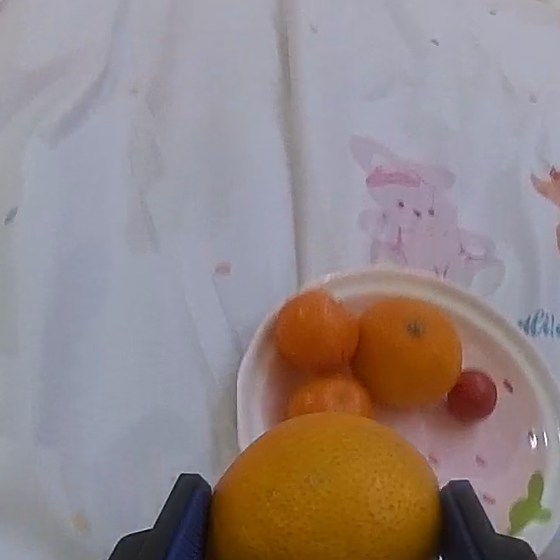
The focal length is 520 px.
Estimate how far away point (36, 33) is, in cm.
30.0
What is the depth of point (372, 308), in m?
0.286
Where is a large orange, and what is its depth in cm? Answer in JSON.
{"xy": [326, 515], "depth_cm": 9.8}
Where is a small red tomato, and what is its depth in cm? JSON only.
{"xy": [472, 396], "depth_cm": 29.1}
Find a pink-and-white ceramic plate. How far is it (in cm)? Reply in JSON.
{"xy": [515, 454], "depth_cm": 29.8}
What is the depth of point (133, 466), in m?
0.235
